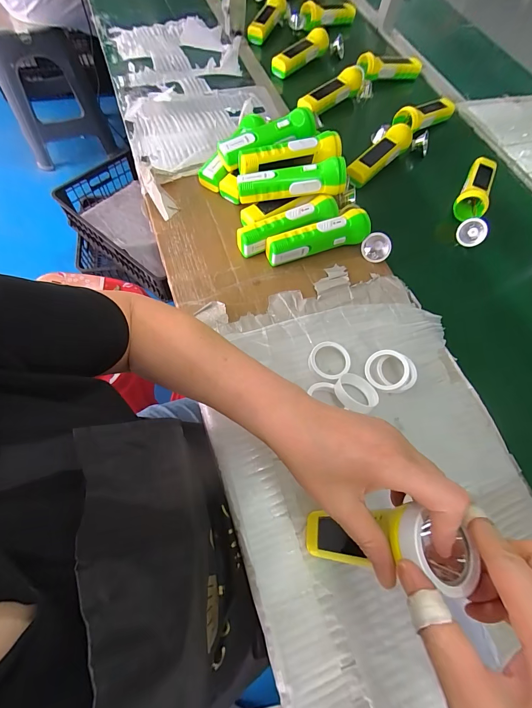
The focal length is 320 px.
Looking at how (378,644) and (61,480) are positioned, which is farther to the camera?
(378,644)

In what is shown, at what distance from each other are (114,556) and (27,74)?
67.47 inches

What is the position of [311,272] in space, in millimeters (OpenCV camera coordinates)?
(68, -123, 476)

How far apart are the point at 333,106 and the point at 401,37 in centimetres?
26.6

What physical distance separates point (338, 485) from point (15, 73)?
1.396 metres

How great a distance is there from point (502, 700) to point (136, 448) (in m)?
0.221

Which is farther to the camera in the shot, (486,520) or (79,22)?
(79,22)

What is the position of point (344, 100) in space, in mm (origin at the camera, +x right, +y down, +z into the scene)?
(154, -499, 621)

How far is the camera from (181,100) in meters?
0.590

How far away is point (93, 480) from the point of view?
17.1 cm

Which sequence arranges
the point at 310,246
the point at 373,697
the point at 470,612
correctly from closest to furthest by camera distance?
1. the point at 470,612
2. the point at 373,697
3. the point at 310,246

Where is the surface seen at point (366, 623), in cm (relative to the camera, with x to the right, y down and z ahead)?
(9.7, 26.1, 30.6)

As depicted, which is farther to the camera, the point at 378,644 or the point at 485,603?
the point at 378,644

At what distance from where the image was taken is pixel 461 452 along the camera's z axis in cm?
36.9

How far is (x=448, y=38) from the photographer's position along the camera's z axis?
0.704m

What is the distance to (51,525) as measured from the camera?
153 millimetres

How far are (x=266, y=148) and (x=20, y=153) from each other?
138.9 centimetres

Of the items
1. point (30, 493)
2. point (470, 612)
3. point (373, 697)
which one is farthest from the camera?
point (373, 697)

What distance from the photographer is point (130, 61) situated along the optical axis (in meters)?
0.592

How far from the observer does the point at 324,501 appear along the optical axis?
0.217 m

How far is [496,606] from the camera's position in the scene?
0.630ft

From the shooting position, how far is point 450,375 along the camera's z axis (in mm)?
412

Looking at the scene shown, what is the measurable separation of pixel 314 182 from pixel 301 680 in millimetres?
564
